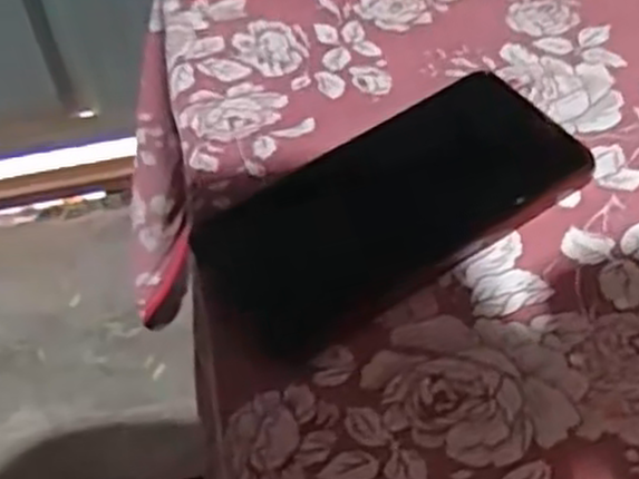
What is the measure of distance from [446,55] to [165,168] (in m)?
0.222

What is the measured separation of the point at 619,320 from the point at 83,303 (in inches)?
44.94

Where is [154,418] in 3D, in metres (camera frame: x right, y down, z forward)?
(-0.232, 0.252, 1.242)

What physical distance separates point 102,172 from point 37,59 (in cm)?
21.3

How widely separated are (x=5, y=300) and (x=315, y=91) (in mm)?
1108

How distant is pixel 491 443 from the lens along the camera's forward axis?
31.0 cm

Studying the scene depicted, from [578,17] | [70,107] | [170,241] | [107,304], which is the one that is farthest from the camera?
[70,107]

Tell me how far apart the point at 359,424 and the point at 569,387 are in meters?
0.078

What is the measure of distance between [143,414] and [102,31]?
0.612m

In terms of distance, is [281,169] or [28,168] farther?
[28,168]

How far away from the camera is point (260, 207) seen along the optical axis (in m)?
0.370

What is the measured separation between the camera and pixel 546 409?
31.7cm

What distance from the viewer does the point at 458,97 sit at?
399mm

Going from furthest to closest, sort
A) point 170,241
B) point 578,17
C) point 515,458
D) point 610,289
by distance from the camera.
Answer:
point 170,241 > point 578,17 > point 610,289 > point 515,458

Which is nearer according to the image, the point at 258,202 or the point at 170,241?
the point at 258,202

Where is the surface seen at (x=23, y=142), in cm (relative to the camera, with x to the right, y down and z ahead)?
(-49.3, -16.3, 147.6)

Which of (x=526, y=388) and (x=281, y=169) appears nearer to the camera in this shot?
(x=526, y=388)

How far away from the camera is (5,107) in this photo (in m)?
1.517

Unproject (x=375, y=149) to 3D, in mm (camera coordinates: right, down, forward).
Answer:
(24, -39, 384)

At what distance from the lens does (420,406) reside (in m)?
0.321

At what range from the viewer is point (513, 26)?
0.442 meters

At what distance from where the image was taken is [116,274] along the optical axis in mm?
1376

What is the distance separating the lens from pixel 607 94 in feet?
1.342
